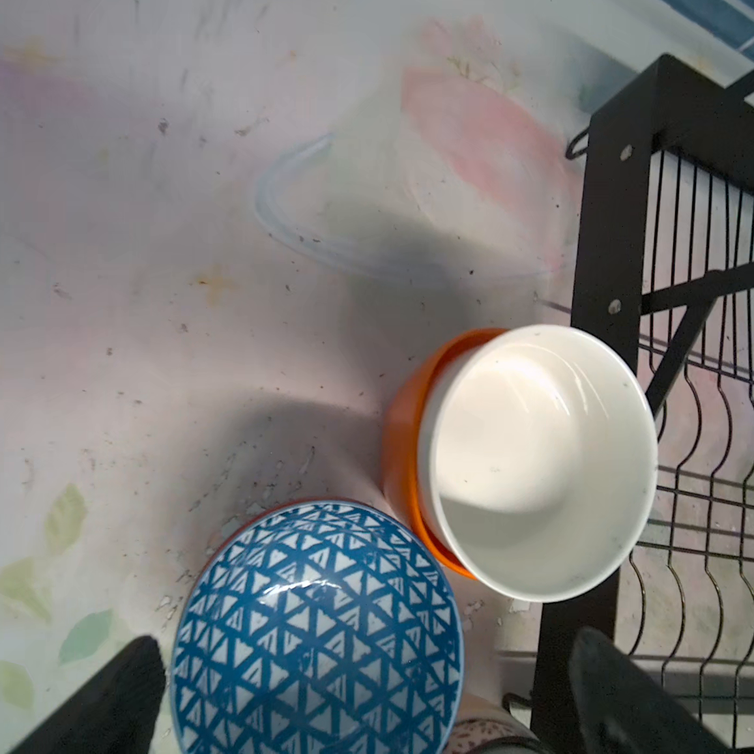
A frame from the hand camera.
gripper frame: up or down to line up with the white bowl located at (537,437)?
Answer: down
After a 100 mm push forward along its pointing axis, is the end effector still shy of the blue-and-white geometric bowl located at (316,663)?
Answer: No.
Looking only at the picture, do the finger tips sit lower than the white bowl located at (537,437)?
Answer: Yes.
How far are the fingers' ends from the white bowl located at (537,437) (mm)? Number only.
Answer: 162
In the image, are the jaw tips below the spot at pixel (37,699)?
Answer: No.
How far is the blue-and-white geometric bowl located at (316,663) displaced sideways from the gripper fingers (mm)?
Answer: left: 24
